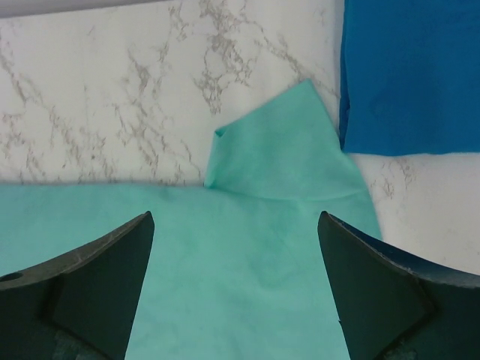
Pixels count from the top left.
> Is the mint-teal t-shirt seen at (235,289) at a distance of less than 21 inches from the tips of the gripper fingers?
yep
